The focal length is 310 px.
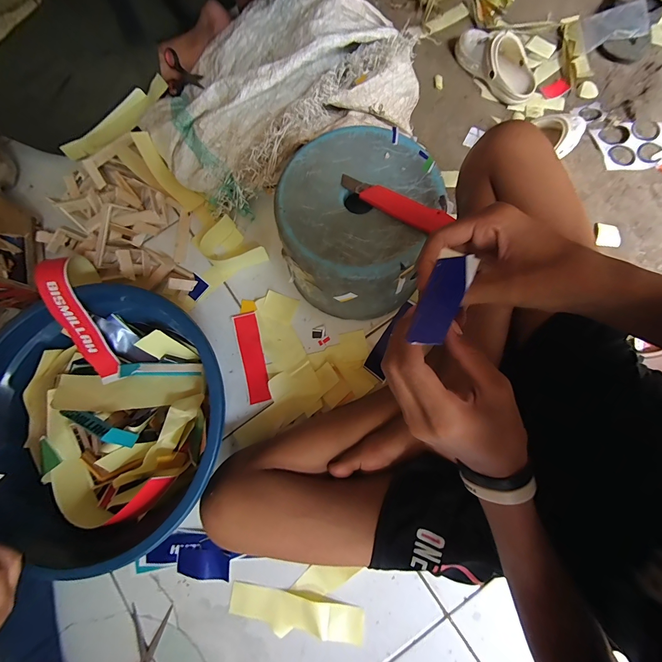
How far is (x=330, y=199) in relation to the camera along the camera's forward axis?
420mm

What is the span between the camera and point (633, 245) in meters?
0.633

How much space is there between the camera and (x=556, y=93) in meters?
0.796

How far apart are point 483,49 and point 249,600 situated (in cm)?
123.0

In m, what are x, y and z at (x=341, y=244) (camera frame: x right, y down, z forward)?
(0.014, -0.111, 0.405)

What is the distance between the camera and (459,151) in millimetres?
730

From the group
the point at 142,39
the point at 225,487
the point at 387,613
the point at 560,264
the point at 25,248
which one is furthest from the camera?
the point at 142,39

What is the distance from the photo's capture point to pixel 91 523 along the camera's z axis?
1.395ft

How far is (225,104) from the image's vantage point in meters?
0.528

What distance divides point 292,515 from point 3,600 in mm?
285

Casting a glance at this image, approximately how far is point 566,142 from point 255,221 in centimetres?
66.2

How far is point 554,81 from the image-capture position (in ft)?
2.613

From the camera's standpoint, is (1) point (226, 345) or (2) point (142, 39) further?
(2) point (142, 39)

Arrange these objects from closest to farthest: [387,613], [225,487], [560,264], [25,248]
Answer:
[560,264]
[225,487]
[387,613]
[25,248]

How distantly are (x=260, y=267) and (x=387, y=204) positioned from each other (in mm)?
273

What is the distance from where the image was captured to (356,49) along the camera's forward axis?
0.558m

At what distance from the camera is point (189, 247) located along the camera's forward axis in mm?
604

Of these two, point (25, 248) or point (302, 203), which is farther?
point (25, 248)

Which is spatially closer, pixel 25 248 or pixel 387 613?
pixel 387 613

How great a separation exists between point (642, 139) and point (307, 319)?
2.778 feet

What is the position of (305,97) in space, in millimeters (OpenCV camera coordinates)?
(-41, -374, 503)

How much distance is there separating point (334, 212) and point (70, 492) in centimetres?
54.2

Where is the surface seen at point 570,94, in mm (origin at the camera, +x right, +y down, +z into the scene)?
(598, -591, 783)
